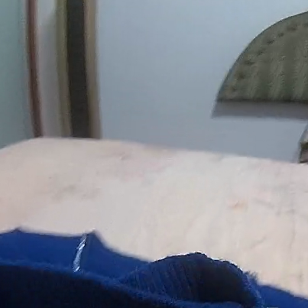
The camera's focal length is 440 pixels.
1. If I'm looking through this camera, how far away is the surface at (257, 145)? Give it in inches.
Roughly 59.5 inches.
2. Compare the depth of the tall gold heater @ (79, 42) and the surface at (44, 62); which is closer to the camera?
The tall gold heater @ (79, 42), it seems.
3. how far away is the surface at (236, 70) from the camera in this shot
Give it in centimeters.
I'd estimate 144.2 centimeters.
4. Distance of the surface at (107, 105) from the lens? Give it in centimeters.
165.7 centimeters or so.
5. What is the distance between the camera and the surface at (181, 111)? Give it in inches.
Estimated at 61.9 inches.
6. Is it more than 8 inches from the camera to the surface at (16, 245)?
Yes.
